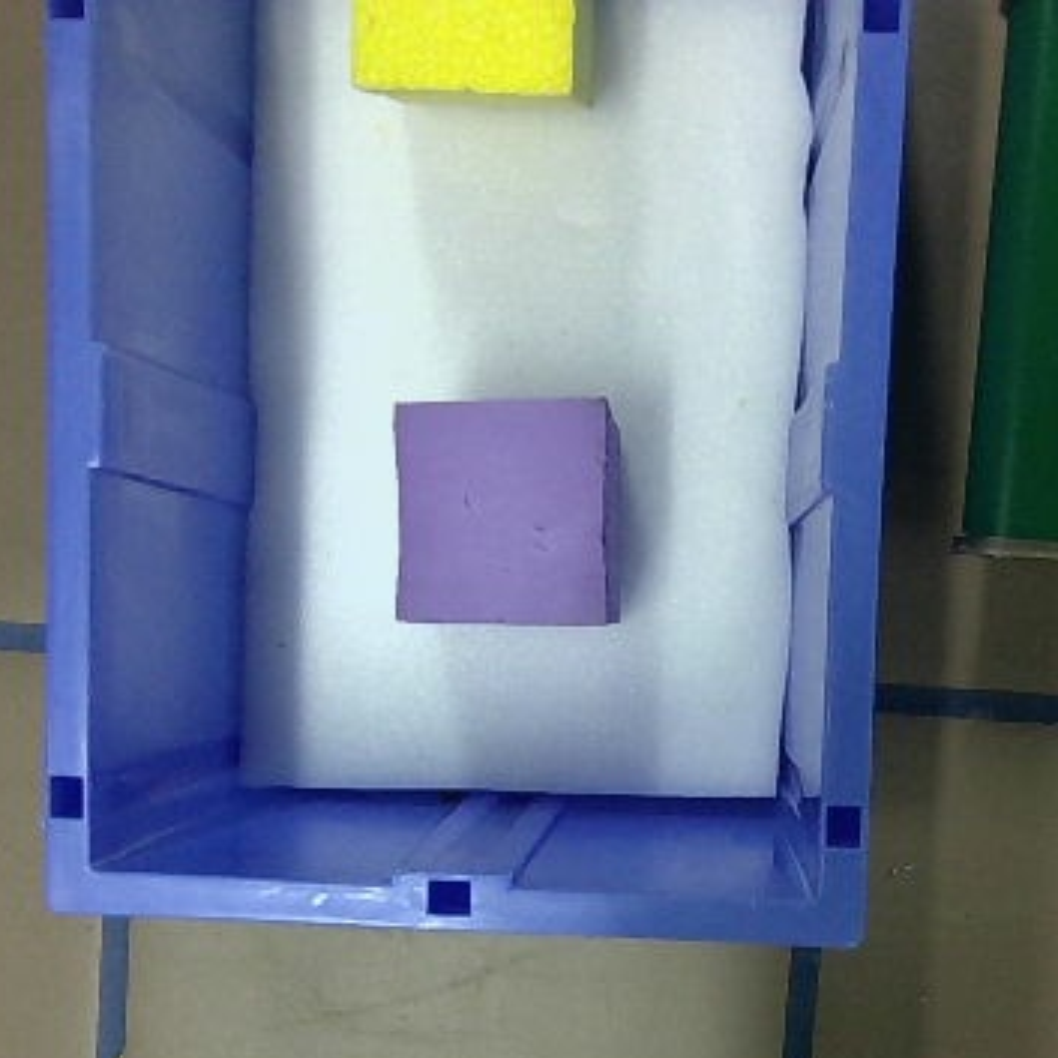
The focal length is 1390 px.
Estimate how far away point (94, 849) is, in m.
0.340
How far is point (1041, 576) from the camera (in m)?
0.456
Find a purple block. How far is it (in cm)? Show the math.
Pixel: (505, 511)
Edge pixels: (506, 400), (506, 624)
Span in the image = 624 − 400 = 224 px
Real span ≈ 6.0 cm
Depth = focal length × real span ÷ span in the image = 1390 × 6.0 ÷ 224 = 37.2 cm
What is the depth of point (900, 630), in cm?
46.0
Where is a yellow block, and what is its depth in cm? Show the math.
Pixel: (466, 46)
Edge pixels: (352, 49), (579, 49)
Span in the image = 579 − 352 = 227 px
Real span ≈ 5.9 cm
Depth = focal length × real span ÷ span in the image = 1390 × 5.9 ÷ 227 = 36.1 cm
